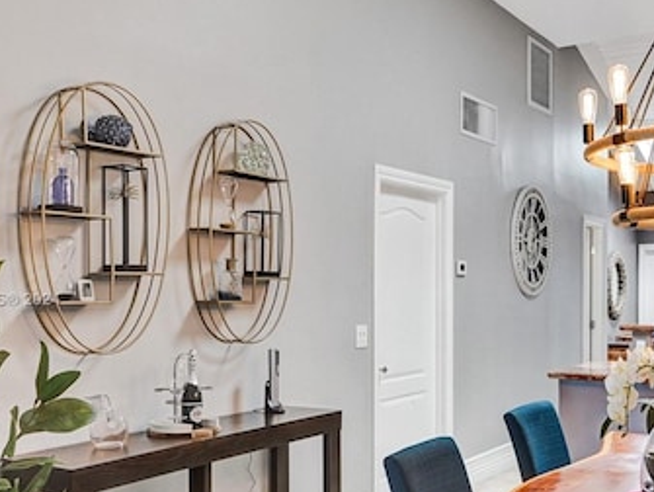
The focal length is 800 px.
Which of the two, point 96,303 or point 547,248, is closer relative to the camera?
point 96,303

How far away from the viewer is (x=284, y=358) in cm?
383

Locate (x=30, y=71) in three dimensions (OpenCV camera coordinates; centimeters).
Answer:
(-97, -57, 286)

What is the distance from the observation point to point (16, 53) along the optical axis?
2828mm

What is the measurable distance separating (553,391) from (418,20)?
10.5 ft

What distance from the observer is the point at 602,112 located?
8.30 metres

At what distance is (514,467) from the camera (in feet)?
18.9

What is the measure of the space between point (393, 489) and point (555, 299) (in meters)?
4.72

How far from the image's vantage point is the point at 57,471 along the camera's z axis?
2480mm

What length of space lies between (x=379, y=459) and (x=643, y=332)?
3730 millimetres

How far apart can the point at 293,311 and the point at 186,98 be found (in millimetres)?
1116

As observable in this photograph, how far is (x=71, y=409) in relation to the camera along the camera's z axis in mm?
2327

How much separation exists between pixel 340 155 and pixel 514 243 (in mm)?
2156

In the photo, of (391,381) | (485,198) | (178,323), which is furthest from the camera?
(485,198)

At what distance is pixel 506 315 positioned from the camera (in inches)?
227

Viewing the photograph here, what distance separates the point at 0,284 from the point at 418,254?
2.72 m

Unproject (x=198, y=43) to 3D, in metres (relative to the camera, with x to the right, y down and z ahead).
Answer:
(-0.52, -0.83, 3.46)

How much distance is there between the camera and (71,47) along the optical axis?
2.99 metres

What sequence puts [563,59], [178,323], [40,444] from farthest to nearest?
1. [563,59]
2. [178,323]
3. [40,444]

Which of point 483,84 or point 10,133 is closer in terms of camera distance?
point 10,133

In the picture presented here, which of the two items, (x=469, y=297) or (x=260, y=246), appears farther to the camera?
(x=469, y=297)

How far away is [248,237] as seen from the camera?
3618mm

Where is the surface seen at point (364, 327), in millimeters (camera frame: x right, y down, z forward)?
(208, 443, 4328)
